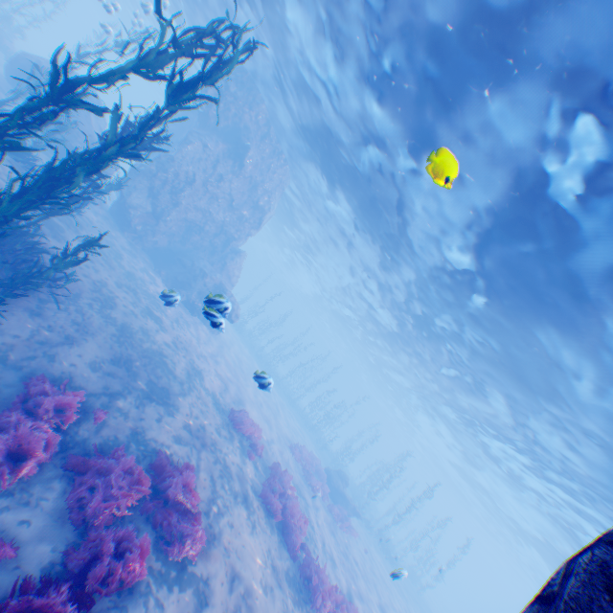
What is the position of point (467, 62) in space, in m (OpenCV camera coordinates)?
(4.41, -6.65, 8.37)

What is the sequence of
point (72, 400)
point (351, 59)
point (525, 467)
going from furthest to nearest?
point (525, 467) > point (351, 59) > point (72, 400)

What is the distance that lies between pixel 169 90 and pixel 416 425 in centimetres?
5136

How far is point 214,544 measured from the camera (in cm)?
743

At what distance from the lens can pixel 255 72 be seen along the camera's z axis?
19.5 meters

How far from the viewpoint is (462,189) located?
11.2 meters

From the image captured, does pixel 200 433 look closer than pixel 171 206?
Yes

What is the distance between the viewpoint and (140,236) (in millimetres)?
20109

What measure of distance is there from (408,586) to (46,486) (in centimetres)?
3481

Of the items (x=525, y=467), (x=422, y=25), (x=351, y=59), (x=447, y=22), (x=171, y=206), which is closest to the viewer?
(x=447, y=22)

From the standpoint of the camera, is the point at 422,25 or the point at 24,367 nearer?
the point at 24,367

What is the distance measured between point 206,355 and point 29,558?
1338 centimetres

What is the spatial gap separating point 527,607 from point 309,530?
14.1 meters

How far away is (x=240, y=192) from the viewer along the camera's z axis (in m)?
23.0

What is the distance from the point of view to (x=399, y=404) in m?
48.4

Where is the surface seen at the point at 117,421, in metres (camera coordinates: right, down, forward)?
(-5.01, 3.06, 8.12)

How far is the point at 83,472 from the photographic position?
6.36m

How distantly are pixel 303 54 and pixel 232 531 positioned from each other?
18.9 metres

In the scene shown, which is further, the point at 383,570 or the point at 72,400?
the point at 383,570

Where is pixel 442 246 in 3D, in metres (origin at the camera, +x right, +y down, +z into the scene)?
(6.35, -2.80, 14.36)

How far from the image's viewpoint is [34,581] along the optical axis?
4.20m

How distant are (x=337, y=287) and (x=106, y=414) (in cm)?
2977

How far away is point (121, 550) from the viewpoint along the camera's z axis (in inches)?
207
